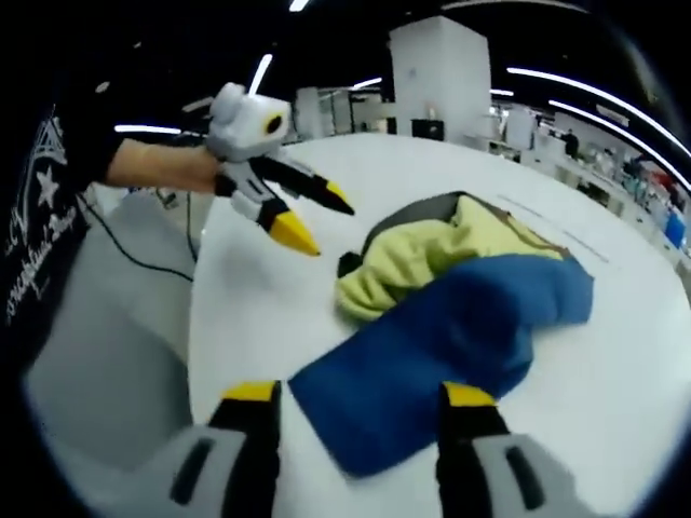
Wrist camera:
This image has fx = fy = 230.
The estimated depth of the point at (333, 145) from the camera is 109 centimeters.
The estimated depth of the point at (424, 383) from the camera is 12 centimeters.
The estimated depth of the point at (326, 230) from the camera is 31 centimeters.
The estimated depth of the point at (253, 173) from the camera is 19 centimeters.
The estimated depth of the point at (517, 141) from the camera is 154 centimeters.
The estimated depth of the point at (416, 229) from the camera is 20 centimeters.
